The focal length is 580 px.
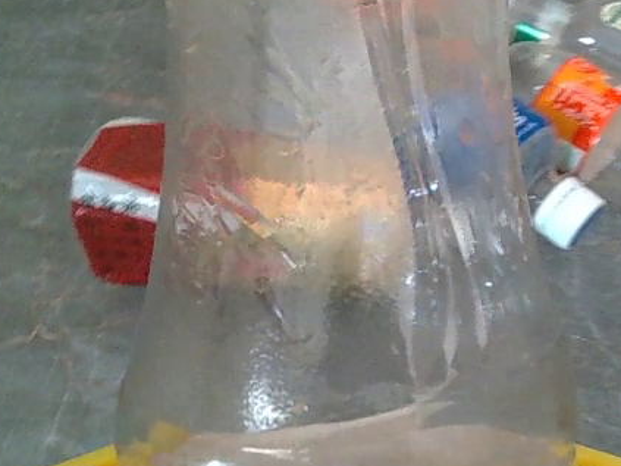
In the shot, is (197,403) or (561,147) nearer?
(197,403)

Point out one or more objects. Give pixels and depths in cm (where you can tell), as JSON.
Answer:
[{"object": "red-and-white bottle", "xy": [115, 203], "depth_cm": 23.9}, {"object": "orange-labelled bottle", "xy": [589, 99], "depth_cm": 28.9}, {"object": "white cap", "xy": [567, 210], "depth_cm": 25.6}, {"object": "clear red-labelled bottle", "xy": [354, 269]}]

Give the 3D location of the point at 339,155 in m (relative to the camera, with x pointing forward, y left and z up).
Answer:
(0.066, -0.004, 0.009)

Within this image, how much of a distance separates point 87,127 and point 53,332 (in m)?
0.14

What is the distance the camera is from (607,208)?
314 millimetres

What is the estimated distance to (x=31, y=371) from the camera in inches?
10.31

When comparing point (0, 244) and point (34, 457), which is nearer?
point (34, 457)

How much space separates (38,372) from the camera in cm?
26.1

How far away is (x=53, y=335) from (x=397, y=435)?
0.25 meters

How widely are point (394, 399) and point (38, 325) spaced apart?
25.7 centimetres

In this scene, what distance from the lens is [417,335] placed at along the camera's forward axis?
0.06 m

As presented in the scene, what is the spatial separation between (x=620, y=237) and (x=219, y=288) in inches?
11.67

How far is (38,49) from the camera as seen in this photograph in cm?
40.3

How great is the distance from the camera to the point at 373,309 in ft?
0.20

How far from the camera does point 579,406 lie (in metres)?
0.24

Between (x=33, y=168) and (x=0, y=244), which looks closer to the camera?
(x=0, y=244)

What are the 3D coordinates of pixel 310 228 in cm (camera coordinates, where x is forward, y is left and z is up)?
(6.4, 0.0, 0.0)

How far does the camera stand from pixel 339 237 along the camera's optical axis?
0.06 m
